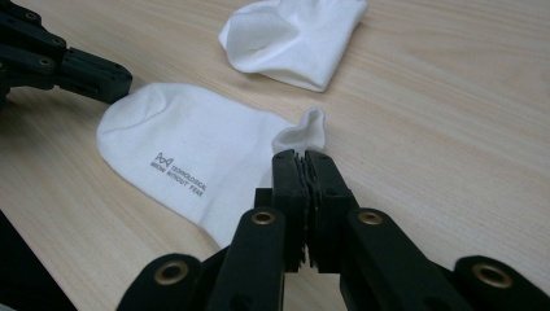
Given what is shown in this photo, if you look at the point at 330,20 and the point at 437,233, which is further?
the point at 330,20

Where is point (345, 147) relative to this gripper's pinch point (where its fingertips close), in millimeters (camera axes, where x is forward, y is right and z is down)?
(53, 33, -11)

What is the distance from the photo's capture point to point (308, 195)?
0.286ft

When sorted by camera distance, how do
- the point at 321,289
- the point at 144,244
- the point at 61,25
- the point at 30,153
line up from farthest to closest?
the point at 61,25
the point at 30,153
the point at 144,244
the point at 321,289

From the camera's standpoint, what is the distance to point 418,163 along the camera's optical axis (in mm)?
153

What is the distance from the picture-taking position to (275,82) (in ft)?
0.649

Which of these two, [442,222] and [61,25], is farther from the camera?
[61,25]

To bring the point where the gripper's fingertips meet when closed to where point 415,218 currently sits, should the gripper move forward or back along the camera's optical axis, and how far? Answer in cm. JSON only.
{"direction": "forward", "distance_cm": 2.7}

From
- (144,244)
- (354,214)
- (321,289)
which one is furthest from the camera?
(144,244)

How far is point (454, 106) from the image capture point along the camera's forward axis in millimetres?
167

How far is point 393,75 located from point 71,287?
22.7 centimetres

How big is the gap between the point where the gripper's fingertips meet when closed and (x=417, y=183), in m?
0.076

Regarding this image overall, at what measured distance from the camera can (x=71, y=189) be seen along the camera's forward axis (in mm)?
181

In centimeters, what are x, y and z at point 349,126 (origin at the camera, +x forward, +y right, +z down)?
(17.2, 4.6, -1.8)

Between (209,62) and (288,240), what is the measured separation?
0.583 ft

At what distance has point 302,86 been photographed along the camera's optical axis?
189 millimetres

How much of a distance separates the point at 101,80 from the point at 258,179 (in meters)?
0.127

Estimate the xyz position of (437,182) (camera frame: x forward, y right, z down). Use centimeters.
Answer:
(14.7, 8.5, 1.4)

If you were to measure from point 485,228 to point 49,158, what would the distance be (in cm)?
26.8

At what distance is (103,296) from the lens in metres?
0.145

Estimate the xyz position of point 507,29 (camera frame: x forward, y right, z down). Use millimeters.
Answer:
(190, 158, -86)

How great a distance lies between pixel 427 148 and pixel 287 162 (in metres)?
0.101

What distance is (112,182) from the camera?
0.179m

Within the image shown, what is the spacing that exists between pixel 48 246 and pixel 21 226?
0.093ft

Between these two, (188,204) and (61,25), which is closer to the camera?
(188,204)

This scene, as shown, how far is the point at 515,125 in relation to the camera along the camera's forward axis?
6.14 inches

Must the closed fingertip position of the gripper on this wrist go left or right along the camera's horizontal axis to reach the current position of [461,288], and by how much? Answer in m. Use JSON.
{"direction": "right", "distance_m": 0.027}
